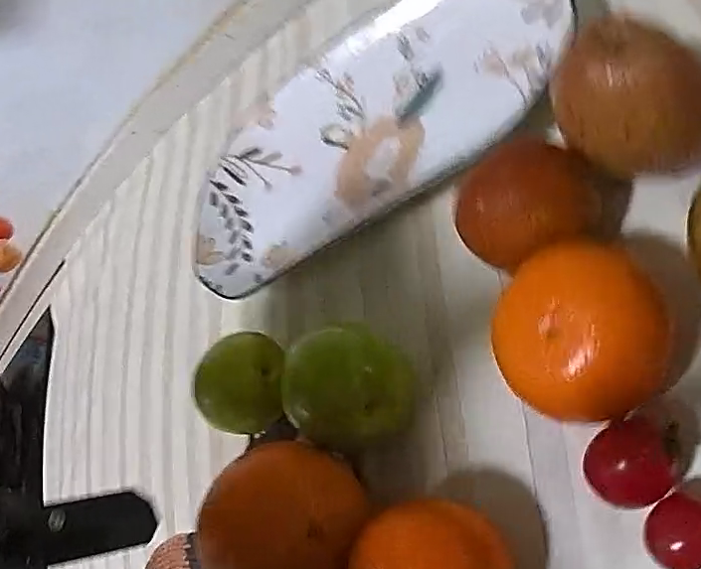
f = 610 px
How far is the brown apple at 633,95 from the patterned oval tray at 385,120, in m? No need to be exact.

The distance is about 0.17m.

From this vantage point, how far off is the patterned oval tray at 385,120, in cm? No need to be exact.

Approximately 33cm.

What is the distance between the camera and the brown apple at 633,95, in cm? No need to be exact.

The depth is 18cm.

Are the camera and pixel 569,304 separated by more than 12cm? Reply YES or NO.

YES

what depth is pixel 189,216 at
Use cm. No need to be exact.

Depth: 48cm.

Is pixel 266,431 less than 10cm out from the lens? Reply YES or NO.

NO

